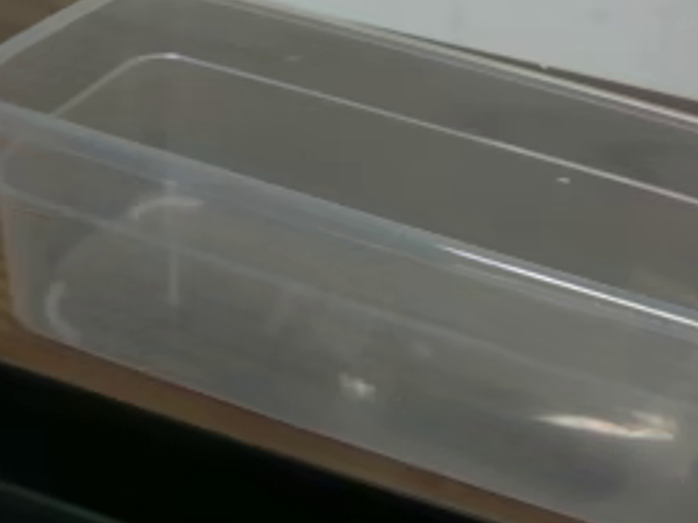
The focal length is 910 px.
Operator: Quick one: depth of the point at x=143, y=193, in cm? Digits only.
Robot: 28.1
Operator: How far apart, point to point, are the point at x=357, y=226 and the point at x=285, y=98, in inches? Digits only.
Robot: 5.6
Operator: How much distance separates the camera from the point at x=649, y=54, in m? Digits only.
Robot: 0.570
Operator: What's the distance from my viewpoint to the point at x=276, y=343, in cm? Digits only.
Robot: 30.2
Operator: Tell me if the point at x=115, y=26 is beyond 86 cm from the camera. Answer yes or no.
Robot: No
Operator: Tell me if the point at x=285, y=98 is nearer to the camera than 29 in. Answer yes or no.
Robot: Yes
